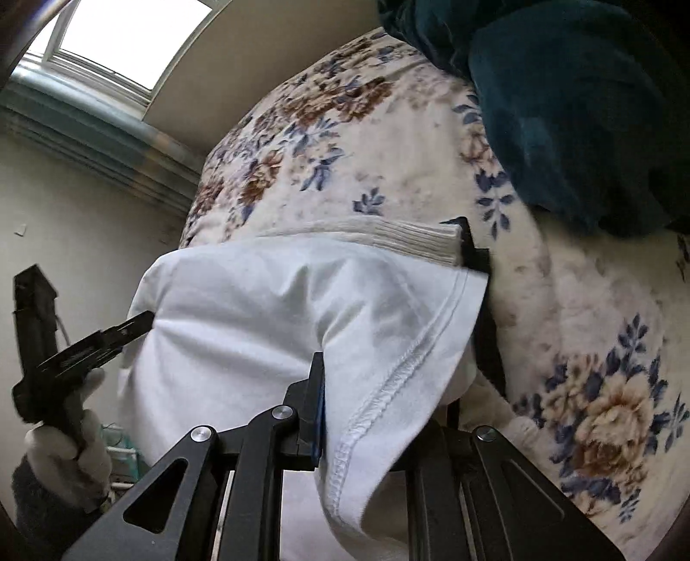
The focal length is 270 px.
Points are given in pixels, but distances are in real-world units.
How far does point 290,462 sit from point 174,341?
0.183 m

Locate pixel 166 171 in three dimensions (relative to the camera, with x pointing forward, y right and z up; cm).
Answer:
(134.6, -118.8, 80.5)

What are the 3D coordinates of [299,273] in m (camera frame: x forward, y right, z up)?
(0.161, -0.027, 0.011)

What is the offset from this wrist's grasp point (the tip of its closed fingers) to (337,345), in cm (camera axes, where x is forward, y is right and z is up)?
(-1.8, -0.4, 1.4)

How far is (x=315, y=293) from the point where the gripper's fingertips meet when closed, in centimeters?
4.5

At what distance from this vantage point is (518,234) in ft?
0.728

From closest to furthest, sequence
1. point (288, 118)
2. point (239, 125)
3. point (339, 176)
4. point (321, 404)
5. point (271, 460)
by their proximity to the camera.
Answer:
point (271, 460), point (321, 404), point (339, 176), point (288, 118), point (239, 125)

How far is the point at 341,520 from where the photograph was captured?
0.063 m

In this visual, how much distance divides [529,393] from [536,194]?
0.181 m

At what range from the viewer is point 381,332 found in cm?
10.4

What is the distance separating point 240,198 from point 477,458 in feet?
2.340

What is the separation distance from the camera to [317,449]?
7.4 centimetres

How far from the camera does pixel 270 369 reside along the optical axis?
152 millimetres

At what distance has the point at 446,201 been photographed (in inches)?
10.63

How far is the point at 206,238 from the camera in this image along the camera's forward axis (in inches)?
27.68

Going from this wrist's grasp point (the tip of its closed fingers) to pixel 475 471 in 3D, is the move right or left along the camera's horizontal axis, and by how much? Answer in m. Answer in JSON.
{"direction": "right", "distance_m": 0.038}

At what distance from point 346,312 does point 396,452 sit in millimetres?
69

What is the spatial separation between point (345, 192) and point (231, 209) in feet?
1.344

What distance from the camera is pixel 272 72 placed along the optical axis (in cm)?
90.2

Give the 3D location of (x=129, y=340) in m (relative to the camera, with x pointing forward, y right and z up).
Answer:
(0.201, -0.219, -0.049)

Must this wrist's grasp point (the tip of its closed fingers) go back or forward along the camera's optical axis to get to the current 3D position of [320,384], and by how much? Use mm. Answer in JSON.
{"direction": "back", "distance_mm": 29}

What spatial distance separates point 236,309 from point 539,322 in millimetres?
255

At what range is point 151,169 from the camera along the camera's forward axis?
1300mm

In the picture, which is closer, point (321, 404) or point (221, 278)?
point (321, 404)

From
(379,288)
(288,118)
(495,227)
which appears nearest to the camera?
(379,288)

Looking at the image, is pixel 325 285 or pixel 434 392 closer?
pixel 434 392

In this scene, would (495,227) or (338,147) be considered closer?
(495,227)
